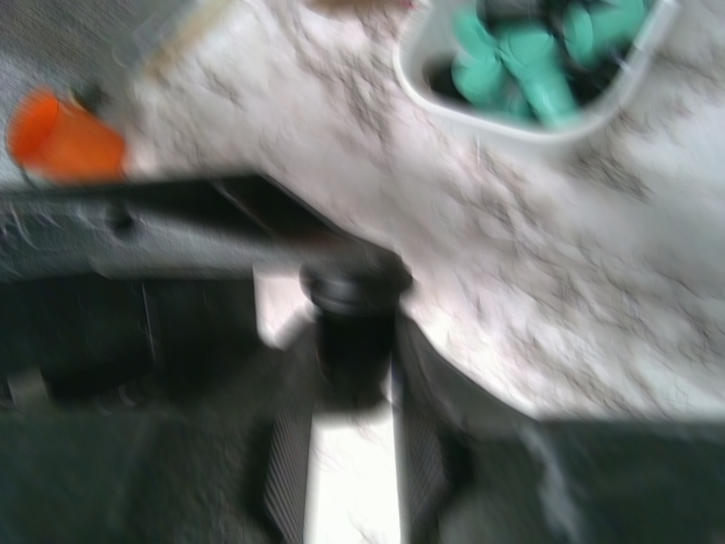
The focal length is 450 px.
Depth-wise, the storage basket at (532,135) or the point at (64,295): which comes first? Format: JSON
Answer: {"value": "point at (64,295)"}
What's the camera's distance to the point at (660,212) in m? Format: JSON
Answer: {"value_m": 0.301}
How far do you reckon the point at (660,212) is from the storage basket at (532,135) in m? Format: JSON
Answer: {"value_m": 0.108}
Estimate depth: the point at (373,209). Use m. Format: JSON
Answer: {"value_m": 0.387}
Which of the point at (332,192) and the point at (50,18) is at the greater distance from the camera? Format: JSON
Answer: {"value": "point at (50,18)"}
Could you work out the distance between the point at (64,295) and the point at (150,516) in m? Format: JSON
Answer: {"value_m": 0.136}
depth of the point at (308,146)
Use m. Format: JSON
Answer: {"value_m": 0.428}
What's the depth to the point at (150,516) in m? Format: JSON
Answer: {"value_m": 0.035}
